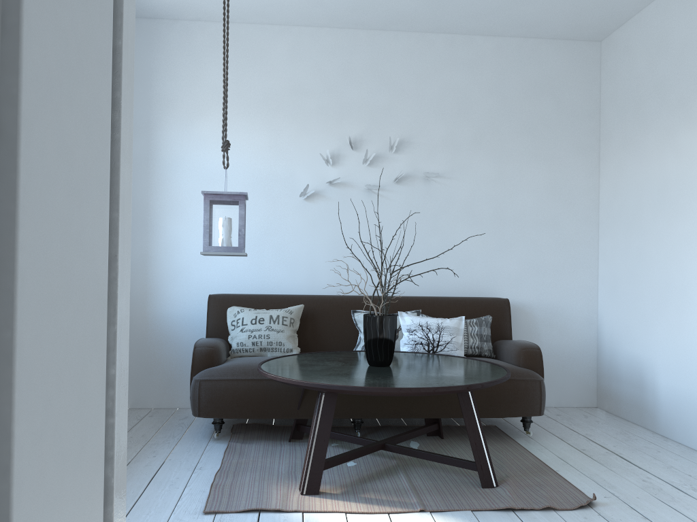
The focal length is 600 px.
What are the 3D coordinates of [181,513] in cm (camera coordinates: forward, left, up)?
(243, 67, -98)

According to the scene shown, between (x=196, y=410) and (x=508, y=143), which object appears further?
(x=508, y=143)

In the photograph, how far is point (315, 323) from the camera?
4.16m

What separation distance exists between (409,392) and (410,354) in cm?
116

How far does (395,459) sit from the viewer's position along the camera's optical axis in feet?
10.4

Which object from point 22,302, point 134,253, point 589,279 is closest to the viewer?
point 22,302

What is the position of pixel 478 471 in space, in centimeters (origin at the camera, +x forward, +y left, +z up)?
(278, -60, -92)

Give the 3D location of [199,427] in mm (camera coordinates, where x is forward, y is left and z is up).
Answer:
(3819, 945, -983)

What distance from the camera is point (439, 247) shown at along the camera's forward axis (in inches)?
178

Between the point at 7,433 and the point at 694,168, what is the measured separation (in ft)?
12.8

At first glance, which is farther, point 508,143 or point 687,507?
point 508,143

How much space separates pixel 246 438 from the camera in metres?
3.53

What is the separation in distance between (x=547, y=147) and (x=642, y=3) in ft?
3.66

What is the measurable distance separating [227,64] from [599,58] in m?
3.02

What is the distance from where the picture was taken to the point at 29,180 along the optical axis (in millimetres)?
452

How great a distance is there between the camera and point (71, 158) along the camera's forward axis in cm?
53

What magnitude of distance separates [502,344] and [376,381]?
1.65m

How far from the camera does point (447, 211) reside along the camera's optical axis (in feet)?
14.8

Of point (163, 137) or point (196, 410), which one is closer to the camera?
point (196, 410)

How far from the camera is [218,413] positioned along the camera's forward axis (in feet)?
11.2

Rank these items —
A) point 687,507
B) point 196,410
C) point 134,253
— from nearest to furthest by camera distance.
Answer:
point 687,507 → point 196,410 → point 134,253

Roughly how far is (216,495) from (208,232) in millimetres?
1245

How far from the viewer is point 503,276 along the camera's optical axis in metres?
4.56
